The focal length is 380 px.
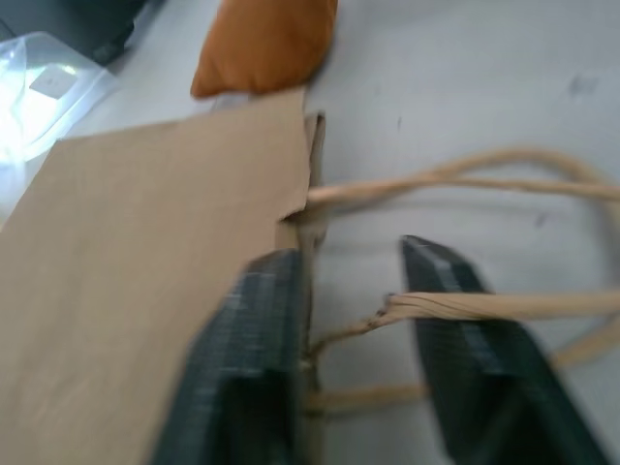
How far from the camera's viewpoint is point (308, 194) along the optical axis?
0.137 meters

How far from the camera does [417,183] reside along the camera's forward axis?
14.2 cm

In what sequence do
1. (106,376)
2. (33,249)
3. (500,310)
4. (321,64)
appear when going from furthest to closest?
(321,64) > (33,249) > (106,376) > (500,310)

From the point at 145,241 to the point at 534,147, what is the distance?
0.152 meters

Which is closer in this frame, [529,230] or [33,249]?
[529,230]

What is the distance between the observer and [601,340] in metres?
0.095

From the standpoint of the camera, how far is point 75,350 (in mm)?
131

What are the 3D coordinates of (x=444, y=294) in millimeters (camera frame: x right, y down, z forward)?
(24, 11, 68)

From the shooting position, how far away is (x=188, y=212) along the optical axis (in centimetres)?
15.4

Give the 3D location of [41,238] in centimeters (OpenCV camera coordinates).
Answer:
(-12.7, 0.3, 17.6)

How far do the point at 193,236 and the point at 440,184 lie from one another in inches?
3.71

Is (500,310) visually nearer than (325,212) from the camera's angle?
Yes

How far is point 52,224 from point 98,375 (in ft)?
0.310

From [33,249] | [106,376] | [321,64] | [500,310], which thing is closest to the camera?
[500,310]

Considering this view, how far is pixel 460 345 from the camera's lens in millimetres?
64

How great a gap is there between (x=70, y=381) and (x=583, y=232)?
168 millimetres

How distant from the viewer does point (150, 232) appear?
156 millimetres

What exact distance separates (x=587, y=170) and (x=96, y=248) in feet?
0.613

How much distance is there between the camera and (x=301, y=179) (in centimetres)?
14.1

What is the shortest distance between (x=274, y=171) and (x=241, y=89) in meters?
0.126

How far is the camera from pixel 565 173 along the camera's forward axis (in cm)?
12.7

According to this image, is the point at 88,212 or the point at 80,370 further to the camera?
the point at 88,212

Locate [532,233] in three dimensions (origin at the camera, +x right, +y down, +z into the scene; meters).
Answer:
(0.069, 0.000, 0.119)
